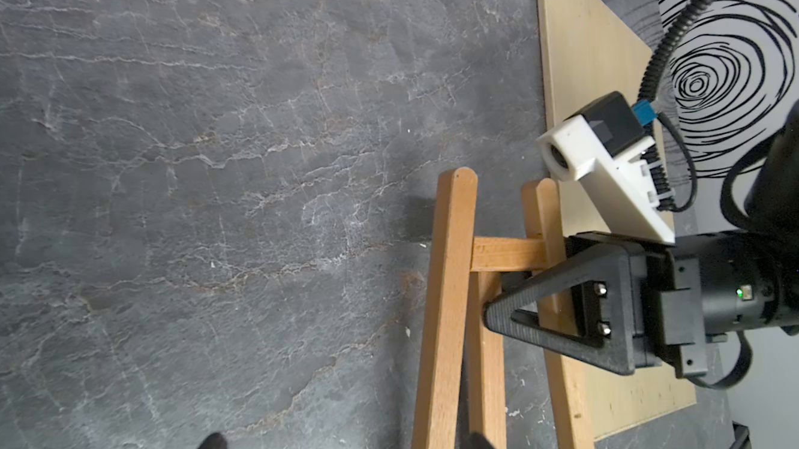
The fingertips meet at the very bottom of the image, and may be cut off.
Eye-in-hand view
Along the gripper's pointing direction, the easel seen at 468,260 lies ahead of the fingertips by 12.7 cm.
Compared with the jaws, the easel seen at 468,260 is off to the right.
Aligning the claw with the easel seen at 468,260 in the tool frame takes 6.8 cm to the right and 3.3 cm down.
